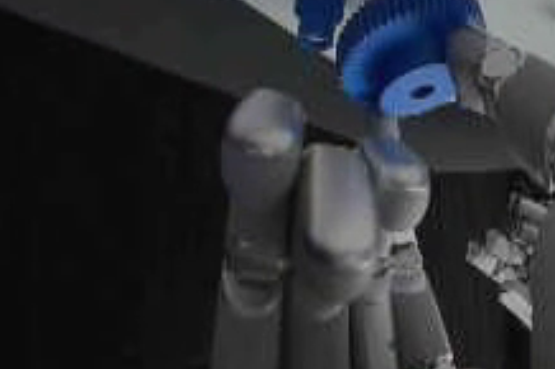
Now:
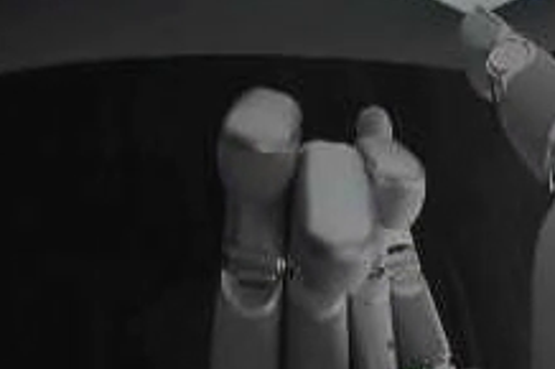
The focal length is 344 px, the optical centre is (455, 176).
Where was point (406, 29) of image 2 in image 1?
[321, 94]
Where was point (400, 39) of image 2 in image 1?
[318, 104]
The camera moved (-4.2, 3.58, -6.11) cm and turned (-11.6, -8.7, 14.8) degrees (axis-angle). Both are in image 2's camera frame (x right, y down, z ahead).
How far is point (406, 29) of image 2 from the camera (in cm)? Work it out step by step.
Same point in image 1: (321, 94)
Lens distortion: too large to triangulate
Estimated depth ≈ 35.6 cm
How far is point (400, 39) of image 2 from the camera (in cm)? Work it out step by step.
Same point in image 1: (318, 104)
Lens distortion: too large to triangulate
Estimated depth ≈ 38.6 cm
